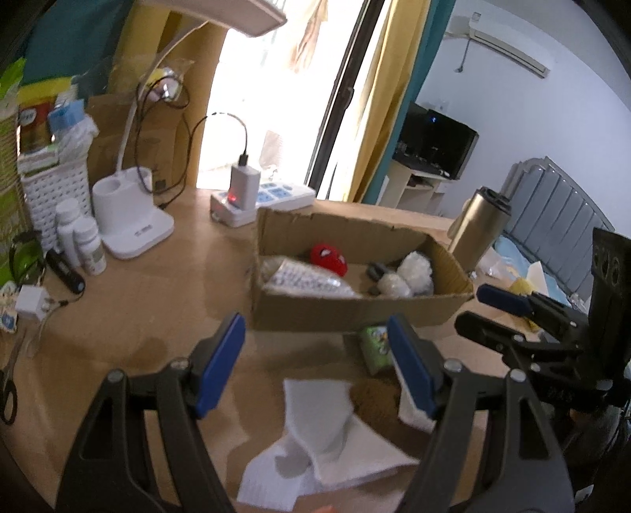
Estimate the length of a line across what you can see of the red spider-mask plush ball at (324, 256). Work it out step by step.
True size ≈ 4.8 cm
Edges: (311, 250), (347, 266)
Apparent size = √((347 − 311)² + (266 − 250)²) = 39 px
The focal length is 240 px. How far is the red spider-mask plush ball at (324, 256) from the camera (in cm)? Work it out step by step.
Distance from the camera = focal length × true size / apparent size = 240 × 4.8 / 39 = 29.5 cm
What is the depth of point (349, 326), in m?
0.235
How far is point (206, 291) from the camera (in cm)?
23.7
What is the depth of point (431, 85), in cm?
153.9
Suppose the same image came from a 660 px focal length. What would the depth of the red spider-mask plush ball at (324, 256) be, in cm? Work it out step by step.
Distance from the camera = focal length × true size / apparent size = 660 × 4.8 / 39 = 81.2 cm
